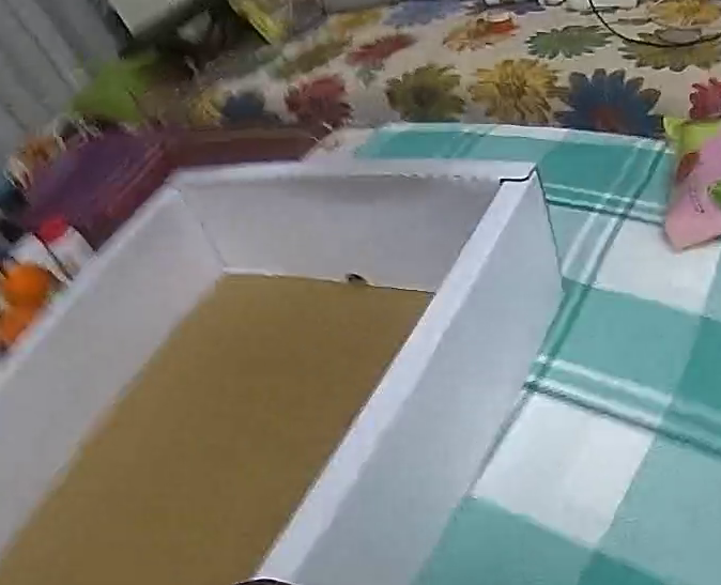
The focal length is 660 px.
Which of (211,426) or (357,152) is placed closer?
(211,426)

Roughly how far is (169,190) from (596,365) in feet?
1.159

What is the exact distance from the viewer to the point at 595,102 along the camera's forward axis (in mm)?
815

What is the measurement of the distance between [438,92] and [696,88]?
1.245 feet

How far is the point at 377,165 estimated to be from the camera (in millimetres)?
426

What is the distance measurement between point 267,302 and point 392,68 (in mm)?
682

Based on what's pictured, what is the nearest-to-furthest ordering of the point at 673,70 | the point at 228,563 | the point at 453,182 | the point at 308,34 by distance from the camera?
the point at 228,563 → the point at 453,182 → the point at 673,70 → the point at 308,34

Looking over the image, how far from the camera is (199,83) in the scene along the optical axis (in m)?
1.428

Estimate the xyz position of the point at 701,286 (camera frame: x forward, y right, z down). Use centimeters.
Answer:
(39.6, 22.4, -1.8)

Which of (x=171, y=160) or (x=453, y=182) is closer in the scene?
(x=453, y=182)

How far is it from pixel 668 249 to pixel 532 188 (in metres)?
0.138

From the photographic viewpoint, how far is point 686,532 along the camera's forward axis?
279mm

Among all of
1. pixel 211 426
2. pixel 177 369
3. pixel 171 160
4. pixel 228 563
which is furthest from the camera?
pixel 171 160

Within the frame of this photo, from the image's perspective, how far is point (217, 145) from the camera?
1053 mm

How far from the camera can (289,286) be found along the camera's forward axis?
0.527 meters

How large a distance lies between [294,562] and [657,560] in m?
0.178

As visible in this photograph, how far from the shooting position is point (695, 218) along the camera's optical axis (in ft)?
1.347

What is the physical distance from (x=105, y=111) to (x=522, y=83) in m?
0.990

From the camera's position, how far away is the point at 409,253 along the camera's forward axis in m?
0.446

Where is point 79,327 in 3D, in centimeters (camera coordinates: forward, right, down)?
(46.3, -20.8, 2.0)

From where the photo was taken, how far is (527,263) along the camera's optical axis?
0.365 meters

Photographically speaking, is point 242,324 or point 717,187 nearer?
point 717,187

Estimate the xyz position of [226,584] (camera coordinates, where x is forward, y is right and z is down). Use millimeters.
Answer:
(335, -74, 161)
